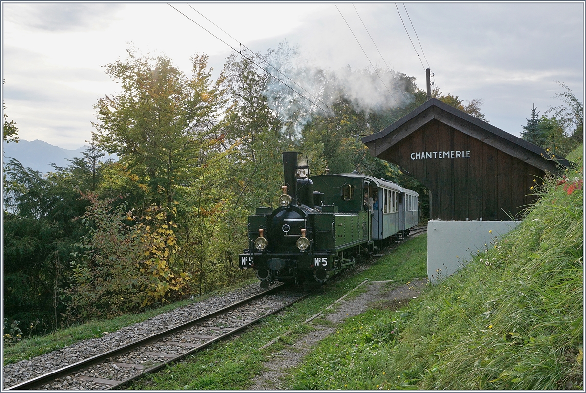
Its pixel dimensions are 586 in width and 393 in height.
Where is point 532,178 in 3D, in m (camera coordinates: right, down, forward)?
(4.92, -0.38, 8.55)

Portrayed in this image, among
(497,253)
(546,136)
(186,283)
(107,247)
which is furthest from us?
(546,136)

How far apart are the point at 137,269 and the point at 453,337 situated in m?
8.72

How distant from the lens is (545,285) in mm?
3865

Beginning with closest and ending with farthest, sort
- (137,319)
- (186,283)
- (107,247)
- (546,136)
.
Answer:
(137,319), (107,247), (186,283), (546,136)

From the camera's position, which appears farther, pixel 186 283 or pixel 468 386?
pixel 186 283

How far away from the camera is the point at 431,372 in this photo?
3887 mm

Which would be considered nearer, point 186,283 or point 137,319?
point 137,319

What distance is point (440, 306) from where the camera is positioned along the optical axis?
5449mm

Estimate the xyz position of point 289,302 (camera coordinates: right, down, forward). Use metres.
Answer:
(-0.09, 2.47, 9.70)

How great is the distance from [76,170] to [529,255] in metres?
14.9

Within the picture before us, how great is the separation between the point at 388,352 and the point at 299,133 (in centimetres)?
2148

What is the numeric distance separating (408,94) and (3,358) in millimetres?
39284

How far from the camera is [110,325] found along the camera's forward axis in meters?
7.93

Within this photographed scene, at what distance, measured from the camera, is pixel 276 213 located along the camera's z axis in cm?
1074

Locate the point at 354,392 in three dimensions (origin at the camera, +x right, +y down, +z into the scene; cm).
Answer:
(57, 181, 384)

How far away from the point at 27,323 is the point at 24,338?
3545mm

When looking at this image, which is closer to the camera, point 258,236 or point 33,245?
point 258,236

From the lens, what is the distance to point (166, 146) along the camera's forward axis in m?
12.8

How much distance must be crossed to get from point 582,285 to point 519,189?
5713mm

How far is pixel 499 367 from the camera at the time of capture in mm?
3426

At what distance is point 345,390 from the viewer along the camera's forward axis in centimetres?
408

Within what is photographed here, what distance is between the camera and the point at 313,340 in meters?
6.91
